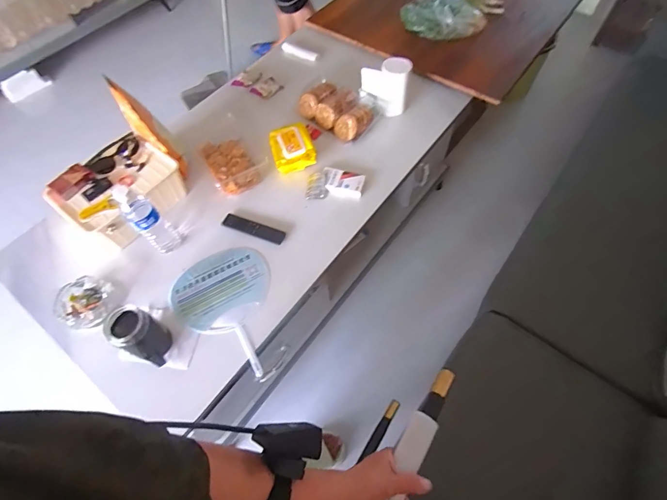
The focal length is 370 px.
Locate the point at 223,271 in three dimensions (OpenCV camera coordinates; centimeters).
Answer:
(-25.8, 5.1, 86.8)

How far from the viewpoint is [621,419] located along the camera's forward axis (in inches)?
29.90

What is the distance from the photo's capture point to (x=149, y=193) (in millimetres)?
886

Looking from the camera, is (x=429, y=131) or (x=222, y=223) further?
(x=429, y=131)

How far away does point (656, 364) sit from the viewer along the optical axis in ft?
2.543

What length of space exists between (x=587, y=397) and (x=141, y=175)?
3.679ft

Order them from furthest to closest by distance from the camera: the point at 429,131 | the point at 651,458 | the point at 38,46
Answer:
the point at 38,46 > the point at 429,131 > the point at 651,458

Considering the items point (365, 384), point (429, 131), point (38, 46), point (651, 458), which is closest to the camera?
point (651, 458)

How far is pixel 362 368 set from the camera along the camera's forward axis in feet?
3.994

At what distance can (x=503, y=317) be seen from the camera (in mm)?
925

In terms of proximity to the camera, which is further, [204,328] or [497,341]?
[497,341]

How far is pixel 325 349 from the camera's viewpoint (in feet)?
4.136

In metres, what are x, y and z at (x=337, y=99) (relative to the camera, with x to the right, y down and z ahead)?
(0.012, -0.427, 1.044)

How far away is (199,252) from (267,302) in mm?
220

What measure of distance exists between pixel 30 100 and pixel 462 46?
2143 millimetres

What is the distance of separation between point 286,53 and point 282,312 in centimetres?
89.4

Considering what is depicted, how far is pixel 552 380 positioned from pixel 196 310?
0.809 meters

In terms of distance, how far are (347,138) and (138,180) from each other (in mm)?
547

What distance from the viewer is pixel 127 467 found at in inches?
8.88

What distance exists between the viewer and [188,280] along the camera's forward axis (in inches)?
33.69

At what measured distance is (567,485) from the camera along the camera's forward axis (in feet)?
2.345

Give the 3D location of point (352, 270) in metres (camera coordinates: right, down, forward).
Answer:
(0.063, 0.066, 1.210)

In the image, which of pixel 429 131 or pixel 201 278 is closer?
pixel 201 278
